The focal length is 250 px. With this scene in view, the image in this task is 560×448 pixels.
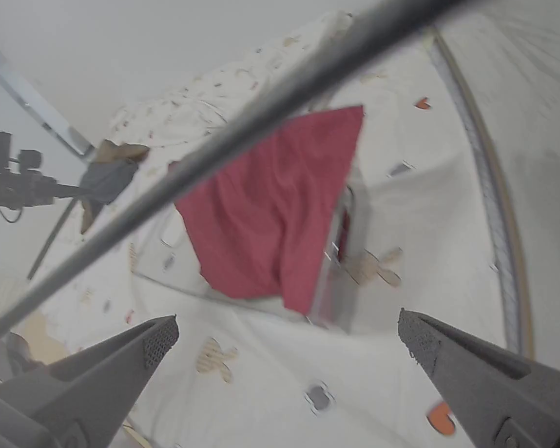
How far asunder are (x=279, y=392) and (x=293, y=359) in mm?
47

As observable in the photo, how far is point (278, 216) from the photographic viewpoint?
352 millimetres

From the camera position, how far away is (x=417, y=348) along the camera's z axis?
8.4 cm

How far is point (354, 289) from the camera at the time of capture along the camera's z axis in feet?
1.08

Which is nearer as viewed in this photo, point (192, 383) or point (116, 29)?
point (192, 383)

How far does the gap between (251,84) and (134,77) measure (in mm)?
1118

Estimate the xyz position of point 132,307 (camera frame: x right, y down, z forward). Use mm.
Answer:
(-341, 198, 533)

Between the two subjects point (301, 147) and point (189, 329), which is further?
point (189, 329)

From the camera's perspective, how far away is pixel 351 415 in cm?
24.5

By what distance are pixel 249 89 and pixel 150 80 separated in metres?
1.02

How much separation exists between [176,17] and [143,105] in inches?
24.32

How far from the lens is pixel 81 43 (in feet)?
3.85

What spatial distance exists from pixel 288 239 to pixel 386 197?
17.7cm

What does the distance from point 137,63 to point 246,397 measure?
5.735 ft

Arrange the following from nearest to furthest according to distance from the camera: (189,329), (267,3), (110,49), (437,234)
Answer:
(437,234) → (189,329) → (267,3) → (110,49)

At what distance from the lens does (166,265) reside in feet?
1.82

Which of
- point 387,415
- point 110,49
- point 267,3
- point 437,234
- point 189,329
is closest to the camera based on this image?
point 387,415

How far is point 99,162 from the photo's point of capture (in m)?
0.99

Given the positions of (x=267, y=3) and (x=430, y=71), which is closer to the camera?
(x=430, y=71)

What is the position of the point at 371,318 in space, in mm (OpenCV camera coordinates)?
(113, 119, 296)

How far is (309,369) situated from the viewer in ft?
0.97

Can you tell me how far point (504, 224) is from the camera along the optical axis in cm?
25.5

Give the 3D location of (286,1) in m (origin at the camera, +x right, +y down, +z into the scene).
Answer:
(0.022, -0.926, 0.821)
